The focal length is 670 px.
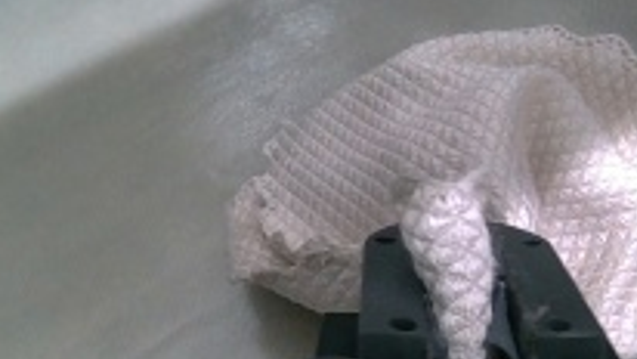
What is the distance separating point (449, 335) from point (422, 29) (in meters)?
0.143

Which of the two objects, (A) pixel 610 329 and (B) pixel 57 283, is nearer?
(A) pixel 610 329

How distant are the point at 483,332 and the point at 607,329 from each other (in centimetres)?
4.4

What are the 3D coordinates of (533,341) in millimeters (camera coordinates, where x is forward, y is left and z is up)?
(72, -24, -18)

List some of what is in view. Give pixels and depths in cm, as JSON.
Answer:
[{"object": "pale waffle-weave cloth", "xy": [545, 171], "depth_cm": 11.9}]

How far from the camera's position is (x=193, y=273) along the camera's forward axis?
0.158 meters

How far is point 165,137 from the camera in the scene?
0.188 meters

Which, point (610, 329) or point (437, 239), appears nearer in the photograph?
point (437, 239)

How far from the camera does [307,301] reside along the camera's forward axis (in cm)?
13.6

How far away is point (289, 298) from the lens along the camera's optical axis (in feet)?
0.461

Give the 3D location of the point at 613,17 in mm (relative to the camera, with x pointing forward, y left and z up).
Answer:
(202, -91, 50)

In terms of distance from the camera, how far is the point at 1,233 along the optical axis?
17.3cm

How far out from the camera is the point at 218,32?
216mm

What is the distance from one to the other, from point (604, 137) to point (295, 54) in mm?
108

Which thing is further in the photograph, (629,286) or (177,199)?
(177,199)

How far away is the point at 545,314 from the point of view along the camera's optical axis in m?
0.075

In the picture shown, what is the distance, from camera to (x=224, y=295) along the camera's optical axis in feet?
0.493

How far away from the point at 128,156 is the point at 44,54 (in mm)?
56
